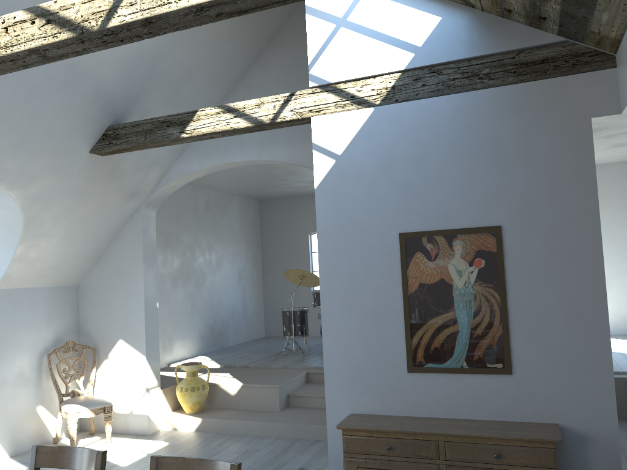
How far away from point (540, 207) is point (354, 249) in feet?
4.53

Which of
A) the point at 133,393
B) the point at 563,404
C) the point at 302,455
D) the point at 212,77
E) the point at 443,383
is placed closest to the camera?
the point at 563,404

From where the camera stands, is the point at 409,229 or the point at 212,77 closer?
the point at 409,229

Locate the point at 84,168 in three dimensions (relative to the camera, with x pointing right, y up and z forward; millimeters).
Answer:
(-2290, 665, 5438)

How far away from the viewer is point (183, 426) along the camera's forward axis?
6.54 m

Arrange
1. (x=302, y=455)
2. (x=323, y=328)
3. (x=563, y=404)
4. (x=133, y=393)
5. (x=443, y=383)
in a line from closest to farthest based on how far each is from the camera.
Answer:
1. (x=563, y=404)
2. (x=443, y=383)
3. (x=323, y=328)
4. (x=302, y=455)
5. (x=133, y=393)

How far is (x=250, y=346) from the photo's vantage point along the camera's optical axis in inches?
396

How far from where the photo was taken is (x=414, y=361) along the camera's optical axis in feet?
13.3

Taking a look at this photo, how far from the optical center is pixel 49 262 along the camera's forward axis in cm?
615

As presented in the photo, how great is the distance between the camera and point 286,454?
5.49m

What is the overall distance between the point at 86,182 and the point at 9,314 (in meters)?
1.76

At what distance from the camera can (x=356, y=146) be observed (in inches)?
169

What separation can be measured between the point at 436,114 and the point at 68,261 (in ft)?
15.2

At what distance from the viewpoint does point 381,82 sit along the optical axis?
4257 mm

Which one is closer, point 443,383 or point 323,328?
point 443,383

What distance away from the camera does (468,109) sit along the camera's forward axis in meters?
3.99

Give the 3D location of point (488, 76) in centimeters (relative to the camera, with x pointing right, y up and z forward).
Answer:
(128, 116, 396)

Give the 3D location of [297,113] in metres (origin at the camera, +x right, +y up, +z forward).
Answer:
(-0.14, 1.01, 4.52)

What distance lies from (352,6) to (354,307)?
2404 mm

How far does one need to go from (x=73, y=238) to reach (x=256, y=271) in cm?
558

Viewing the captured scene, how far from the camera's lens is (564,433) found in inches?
144

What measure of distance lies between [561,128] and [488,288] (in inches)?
47.8
